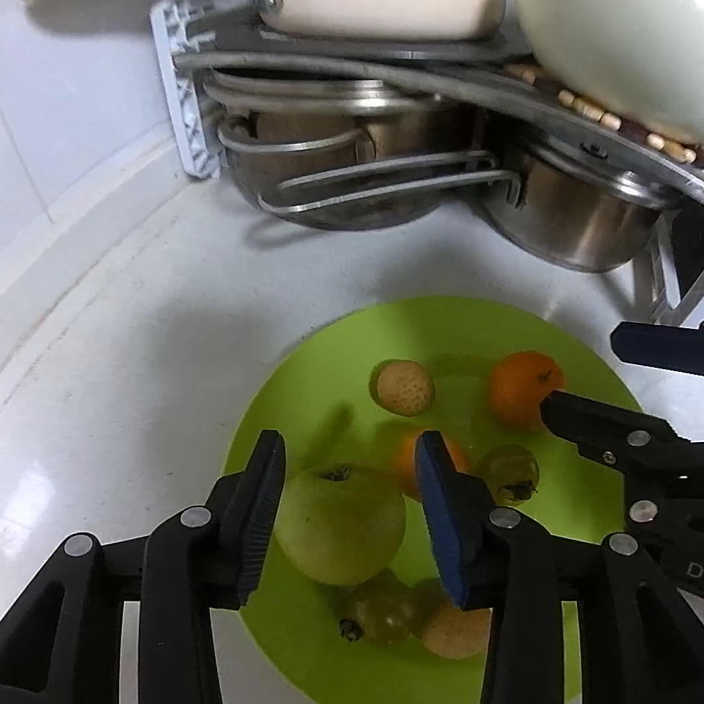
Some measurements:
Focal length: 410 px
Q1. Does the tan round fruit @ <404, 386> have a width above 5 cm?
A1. Nope

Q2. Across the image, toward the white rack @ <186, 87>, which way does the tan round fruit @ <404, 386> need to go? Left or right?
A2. Left

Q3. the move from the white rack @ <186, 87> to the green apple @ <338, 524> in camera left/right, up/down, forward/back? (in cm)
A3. Right 11.6 cm, down 24.6 cm, back 11.2 cm

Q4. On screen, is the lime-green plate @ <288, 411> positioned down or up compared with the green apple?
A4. Up

